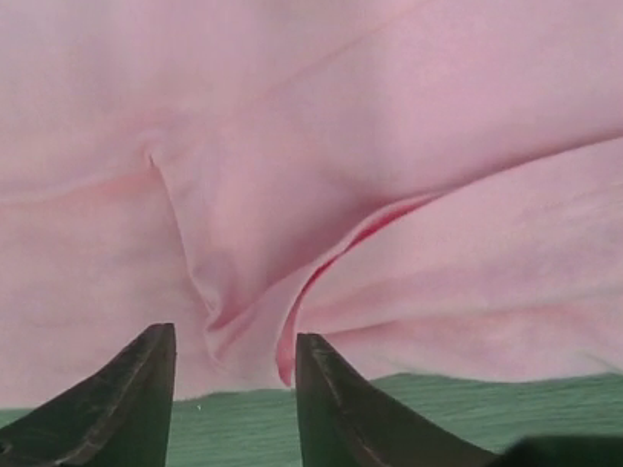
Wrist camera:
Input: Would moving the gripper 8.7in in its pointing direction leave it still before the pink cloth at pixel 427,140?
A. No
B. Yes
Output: A
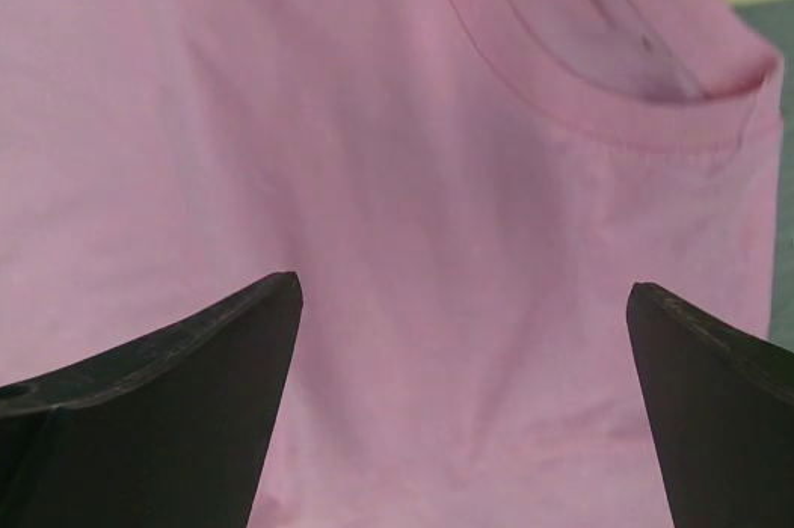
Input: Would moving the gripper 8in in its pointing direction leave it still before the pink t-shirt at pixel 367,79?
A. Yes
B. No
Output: B
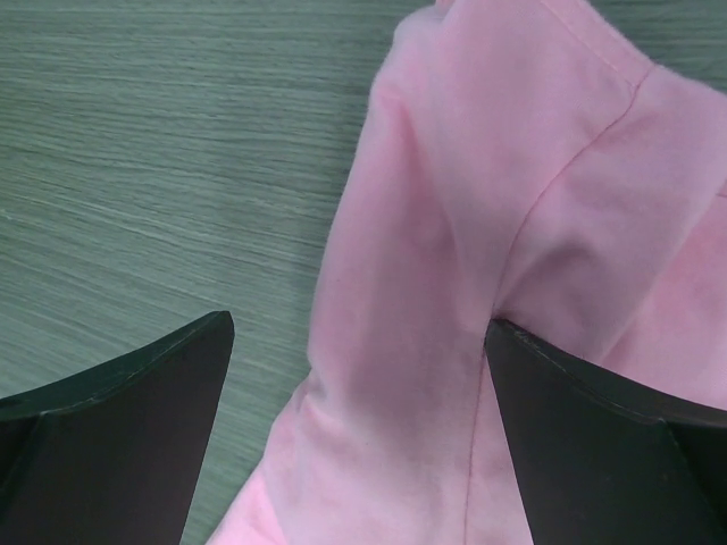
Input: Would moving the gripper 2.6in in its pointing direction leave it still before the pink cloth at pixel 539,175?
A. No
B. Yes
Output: A
